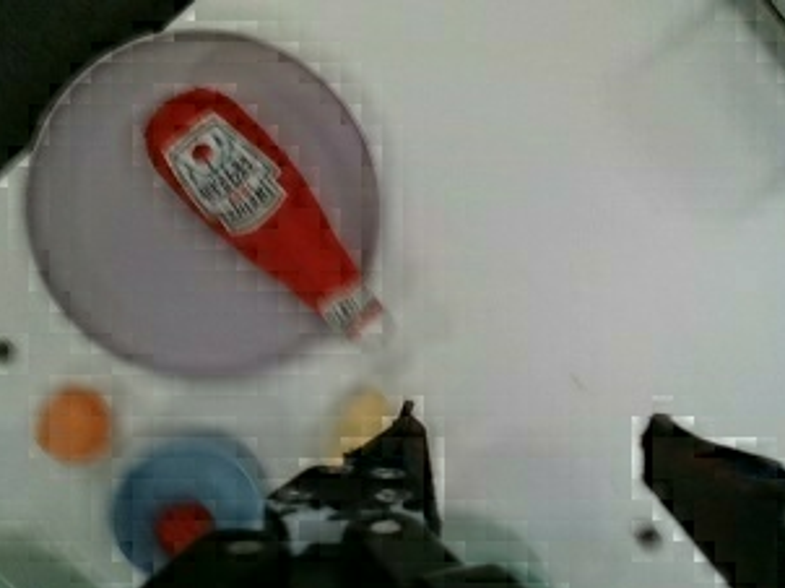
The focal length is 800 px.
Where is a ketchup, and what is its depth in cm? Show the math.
Position in the image: (219, 162)
Opposite edges: (162, 105), (375, 318)
Apparent size = √((375 − 162)² + (318 − 105)²) = 301 px
Actual size ≈ 20.2 cm
Distance from the camera = focal length × actual size / apparent size = 800 × 20.2 / 301 = 53.7 cm
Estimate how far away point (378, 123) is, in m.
0.559
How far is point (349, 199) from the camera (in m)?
0.565
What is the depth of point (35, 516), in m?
0.559
